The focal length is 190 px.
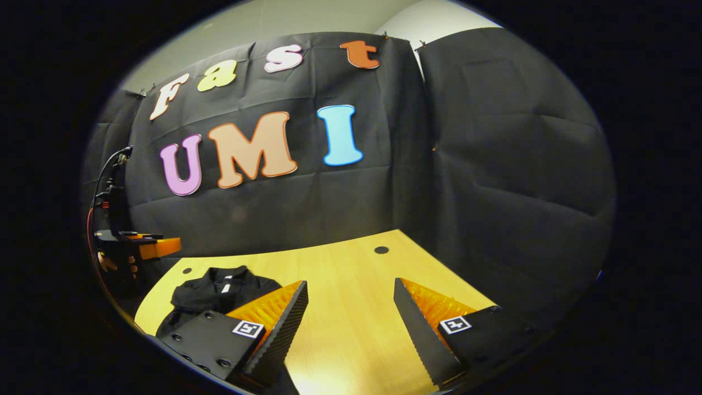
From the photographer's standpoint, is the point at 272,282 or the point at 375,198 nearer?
the point at 272,282

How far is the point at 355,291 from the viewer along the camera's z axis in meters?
0.43

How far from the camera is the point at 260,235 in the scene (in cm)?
74.3

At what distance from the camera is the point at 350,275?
0.51 metres

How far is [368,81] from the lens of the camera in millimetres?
712

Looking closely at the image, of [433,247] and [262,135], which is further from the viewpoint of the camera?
[433,247]

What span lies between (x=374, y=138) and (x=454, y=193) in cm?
48.2

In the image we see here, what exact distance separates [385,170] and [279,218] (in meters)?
0.52

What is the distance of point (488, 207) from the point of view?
640 millimetres

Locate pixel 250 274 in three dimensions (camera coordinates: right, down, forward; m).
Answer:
(-0.355, 0.298, 0.529)

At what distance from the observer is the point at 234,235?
2.321 ft

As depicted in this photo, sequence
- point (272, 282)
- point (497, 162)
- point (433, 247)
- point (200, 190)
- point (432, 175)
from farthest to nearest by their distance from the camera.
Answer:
1. point (433, 247)
2. point (432, 175)
3. point (200, 190)
4. point (497, 162)
5. point (272, 282)

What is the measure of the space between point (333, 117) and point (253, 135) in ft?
1.12

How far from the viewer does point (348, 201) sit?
2.646 ft

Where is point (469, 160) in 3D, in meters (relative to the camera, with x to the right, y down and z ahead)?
(0.525, -0.201, 0.691)

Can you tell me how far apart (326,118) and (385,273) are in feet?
2.31

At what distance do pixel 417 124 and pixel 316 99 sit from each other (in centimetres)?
48.1

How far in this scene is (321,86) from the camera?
682mm

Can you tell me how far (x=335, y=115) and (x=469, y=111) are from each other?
584 mm

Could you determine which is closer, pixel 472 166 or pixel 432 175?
pixel 472 166

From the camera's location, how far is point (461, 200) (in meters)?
0.78

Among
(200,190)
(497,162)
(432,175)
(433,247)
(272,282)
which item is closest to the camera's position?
(272,282)

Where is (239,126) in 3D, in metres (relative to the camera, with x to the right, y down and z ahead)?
(-0.462, -0.359, 0.630)
